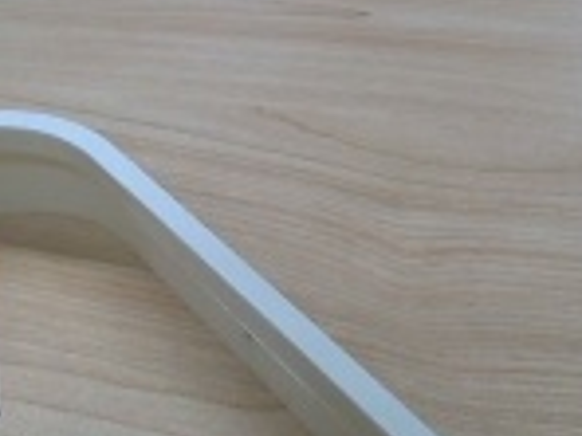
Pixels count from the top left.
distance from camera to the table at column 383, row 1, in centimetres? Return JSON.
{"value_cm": 28.9}

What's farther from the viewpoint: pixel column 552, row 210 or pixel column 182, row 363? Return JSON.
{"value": "pixel column 552, row 210"}

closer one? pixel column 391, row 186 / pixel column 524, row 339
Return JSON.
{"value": "pixel column 524, row 339"}

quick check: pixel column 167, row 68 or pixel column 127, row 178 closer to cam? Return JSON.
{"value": "pixel column 127, row 178"}

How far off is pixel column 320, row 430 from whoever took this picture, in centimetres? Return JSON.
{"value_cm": 16.7}

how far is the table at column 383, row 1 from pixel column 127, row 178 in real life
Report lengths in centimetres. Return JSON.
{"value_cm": 14.0}

